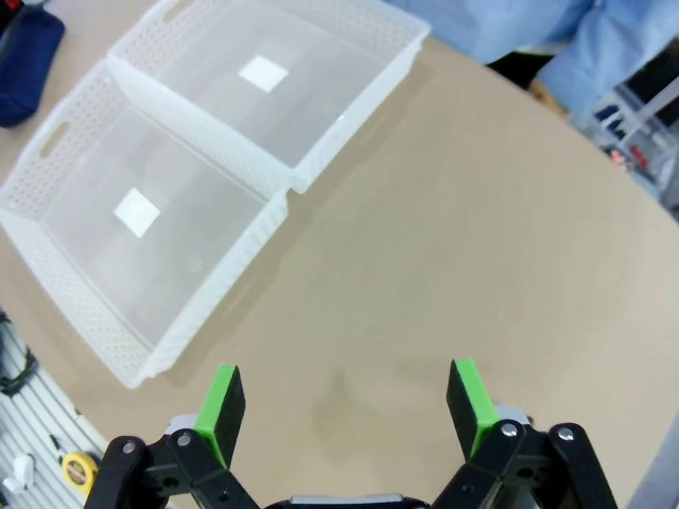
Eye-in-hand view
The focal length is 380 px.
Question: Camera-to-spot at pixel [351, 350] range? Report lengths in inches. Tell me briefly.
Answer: The camera is 13.4 in from the spot at pixel [351, 350].

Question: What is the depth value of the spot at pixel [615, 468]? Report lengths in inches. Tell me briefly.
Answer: Around 11.8 in.

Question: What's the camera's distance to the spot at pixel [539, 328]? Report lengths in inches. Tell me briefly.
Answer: About 13.3 in.

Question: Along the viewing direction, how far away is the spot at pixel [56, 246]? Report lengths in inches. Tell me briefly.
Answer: Around 14.3 in.

